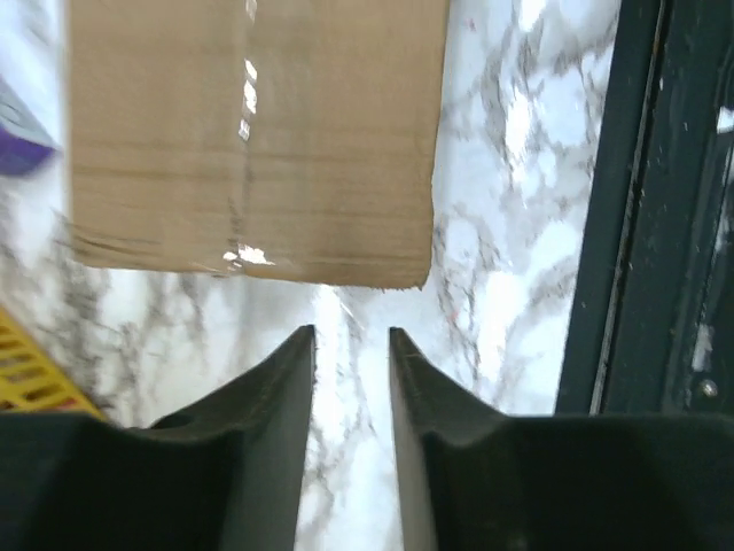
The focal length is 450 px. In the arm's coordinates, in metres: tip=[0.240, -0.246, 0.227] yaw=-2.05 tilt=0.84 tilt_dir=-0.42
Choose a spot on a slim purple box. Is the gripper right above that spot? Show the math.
Slim purple box: pixel (26, 146)
Going straight down, the gripper lands at: (379, 296)
Error right in the picture ≈ -0.258 m
Error up in the picture ≈ 0.114 m
Picture right, in the arm's axes = (cos(yaw), sin(yaw)) = (cos(-2.05), sin(-2.05)) = (-0.461, -0.887)
Picture up, in the arm's axes = (-sin(yaw), cos(yaw)) = (0.887, -0.461)
Move = error right * picture right + error up * picture up = -0.258 * (-0.461, -0.887) + 0.114 * (0.887, -0.461) = (0.220, 0.176) m
New position = tip + move = (0.240, -0.246) + (0.220, 0.176) = (0.460, -0.070) m
Distance to move = sqrt(0.220^2 + 0.176^2) = 0.282 m
Lined up (within 0.02 m)? 0.282 >= 0.02, so no
